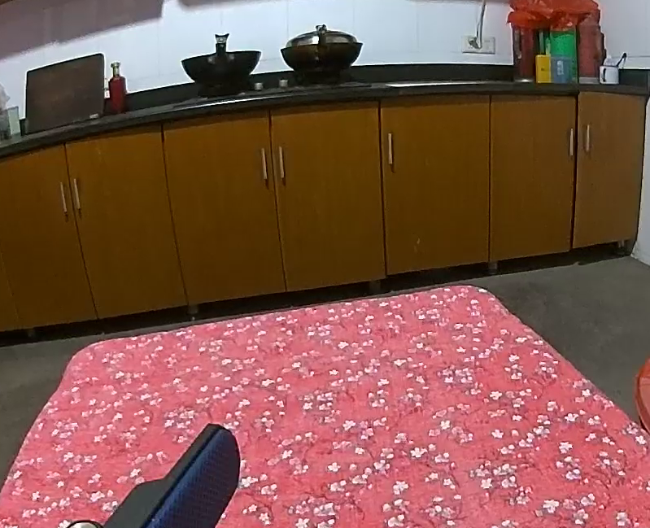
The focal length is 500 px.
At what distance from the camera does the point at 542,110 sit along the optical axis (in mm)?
1687

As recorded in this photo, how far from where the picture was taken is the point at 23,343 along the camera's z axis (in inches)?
70.42

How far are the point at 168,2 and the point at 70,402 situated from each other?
1.985m

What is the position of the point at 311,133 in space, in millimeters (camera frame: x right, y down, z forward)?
(-58, -437, 1655)

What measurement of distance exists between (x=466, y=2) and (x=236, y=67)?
1.120 m

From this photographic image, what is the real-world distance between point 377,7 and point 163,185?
120.3 centimetres

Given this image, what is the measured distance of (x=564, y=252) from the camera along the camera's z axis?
1.999 metres

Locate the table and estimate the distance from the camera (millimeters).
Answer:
[369, 404], 420 millimeters

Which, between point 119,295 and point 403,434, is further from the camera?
point 119,295

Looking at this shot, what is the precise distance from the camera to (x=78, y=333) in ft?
6.000

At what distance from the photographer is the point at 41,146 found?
1558 millimetres

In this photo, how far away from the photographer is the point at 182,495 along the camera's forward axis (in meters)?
0.088

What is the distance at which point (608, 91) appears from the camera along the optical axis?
5.487 feet

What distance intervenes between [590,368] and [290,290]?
41.89 inches

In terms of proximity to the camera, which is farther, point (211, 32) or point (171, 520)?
point (211, 32)

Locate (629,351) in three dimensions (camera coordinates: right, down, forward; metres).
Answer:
(0.884, 0.261, 1.262)

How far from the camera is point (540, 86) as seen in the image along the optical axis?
1661mm

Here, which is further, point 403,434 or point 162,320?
point 162,320
